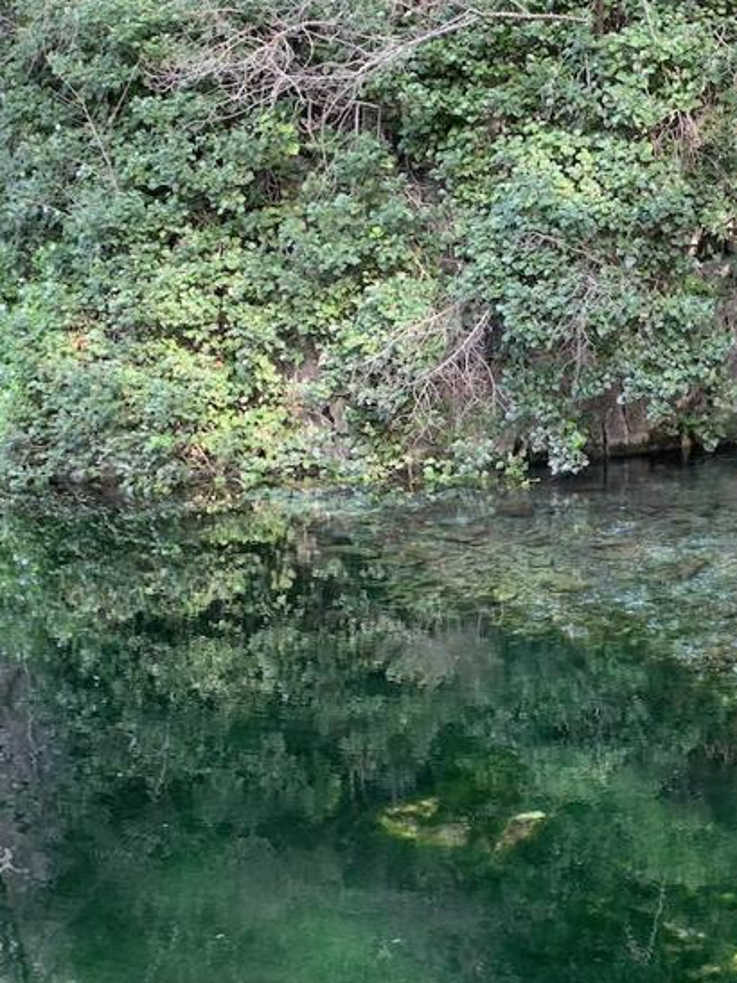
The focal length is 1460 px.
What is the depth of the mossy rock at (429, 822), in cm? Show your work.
Edges: (380, 814), (470, 830)
Physical size ≈ 39.5 cm
Size in pixels = √((470 - 380)² + (830 - 814)²) = 91 px
Depth = focal length × physical size / size in pixels = 1460 × 39.5 / 91 = 633.7 cm
